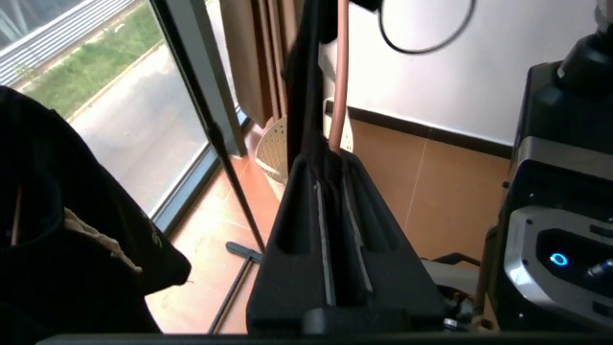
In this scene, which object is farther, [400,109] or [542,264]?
[400,109]

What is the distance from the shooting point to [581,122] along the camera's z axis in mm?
488

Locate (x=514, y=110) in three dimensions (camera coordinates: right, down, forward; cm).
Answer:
(94.3, -26.6, 135.4)

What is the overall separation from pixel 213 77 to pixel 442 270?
99.0cm

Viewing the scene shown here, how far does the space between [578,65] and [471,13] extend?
76.0cm

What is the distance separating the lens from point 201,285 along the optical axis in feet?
4.229

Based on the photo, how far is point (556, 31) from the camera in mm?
1063

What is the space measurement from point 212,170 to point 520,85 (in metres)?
1.442

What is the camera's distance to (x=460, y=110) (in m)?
1.468

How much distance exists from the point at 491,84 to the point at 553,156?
39.91 inches

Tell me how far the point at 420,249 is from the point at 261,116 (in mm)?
919

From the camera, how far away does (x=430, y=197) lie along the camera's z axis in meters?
1.476

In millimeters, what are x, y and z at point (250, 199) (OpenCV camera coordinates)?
(-264, 145, 1528)

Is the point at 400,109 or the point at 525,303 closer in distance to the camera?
the point at 525,303

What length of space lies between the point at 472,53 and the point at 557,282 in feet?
3.696

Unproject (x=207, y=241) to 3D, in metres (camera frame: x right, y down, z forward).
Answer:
(-0.441, 0.328, 1.403)

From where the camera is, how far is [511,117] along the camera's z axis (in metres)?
1.383

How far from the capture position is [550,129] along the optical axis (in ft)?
1.605

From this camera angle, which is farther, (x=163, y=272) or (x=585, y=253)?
(x=163, y=272)

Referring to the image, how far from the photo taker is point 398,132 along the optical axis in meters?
1.740

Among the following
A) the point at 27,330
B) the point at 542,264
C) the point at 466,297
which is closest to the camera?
the point at 27,330

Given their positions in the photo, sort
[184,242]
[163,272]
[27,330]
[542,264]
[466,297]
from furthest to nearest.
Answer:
[184,242], [466,297], [163,272], [542,264], [27,330]

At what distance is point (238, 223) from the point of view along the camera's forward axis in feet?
4.775
